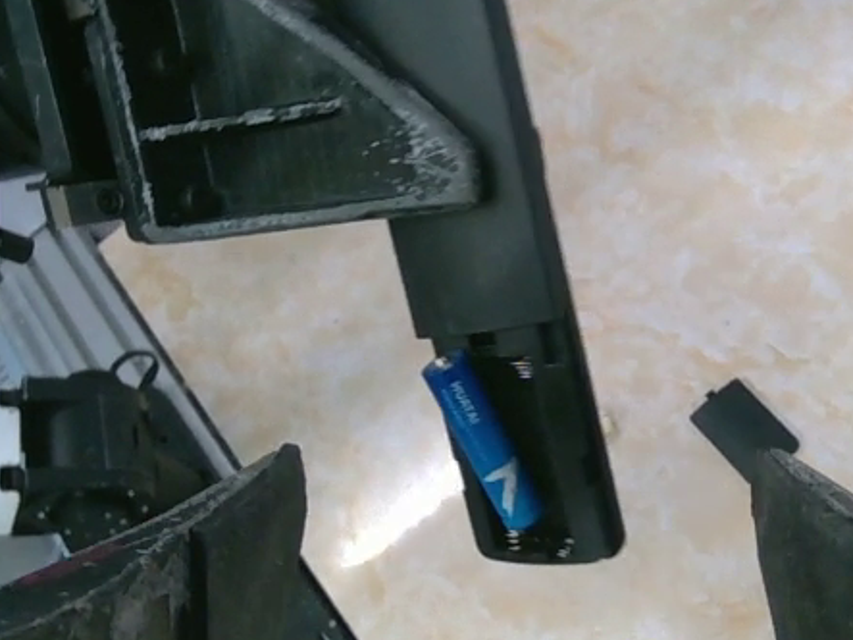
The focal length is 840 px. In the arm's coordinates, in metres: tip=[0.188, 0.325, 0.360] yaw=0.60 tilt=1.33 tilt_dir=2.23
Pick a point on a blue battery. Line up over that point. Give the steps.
Blue battery: pixel (449, 373)
Where the gripper would land: (567, 517)
Error right in the picture ≈ -0.021 m
Error up in the picture ≈ 0.026 m
Picture right, in the arm's axes = (cos(yaw), sin(yaw)) = (cos(0.60), sin(0.60)) = (0.825, 0.565)
Picture up, in the arm's axes = (-sin(yaw), cos(yaw)) = (-0.565, 0.825)
Move = error right · picture right + error up · picture up = -0.021 · (0.825, 0.565) + 0.026 · (-0.565, 0.825) = (-0.032, 0.010) m
Target = tip + move = (0.188, 0.325) + (-0.032, 0.010) = (0.156, 0.335) m
Length of the move = √((-0.032)² + 0.010²) = 0.034 m
Lined up to begin with (within 0.02 m)? 0.034 ≥ 0.02, so no
